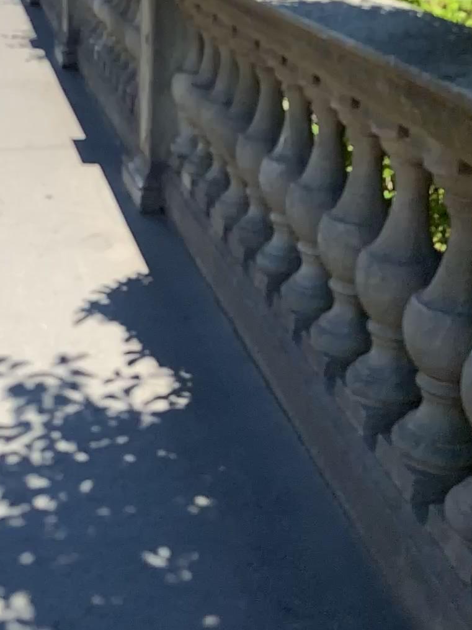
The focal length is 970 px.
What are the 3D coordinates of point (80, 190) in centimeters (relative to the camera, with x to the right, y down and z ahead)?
(-69, -56, 430)

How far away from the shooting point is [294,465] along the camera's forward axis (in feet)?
8.04

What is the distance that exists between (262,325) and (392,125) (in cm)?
99

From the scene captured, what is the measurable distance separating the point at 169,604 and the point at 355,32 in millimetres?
1220

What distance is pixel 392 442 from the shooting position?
2.11m

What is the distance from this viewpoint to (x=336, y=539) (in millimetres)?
2194

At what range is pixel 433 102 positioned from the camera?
1608mm

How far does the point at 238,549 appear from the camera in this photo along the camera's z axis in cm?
215

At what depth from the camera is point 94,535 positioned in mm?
2155

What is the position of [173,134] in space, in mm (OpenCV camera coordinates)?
(-254, -731, 3930)

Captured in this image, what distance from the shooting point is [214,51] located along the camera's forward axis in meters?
3.32

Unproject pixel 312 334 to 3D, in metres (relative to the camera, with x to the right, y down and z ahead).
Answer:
(0.20, 0.05, 2.57)

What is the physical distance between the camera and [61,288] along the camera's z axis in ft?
11.0

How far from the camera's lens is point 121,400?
8.83ft
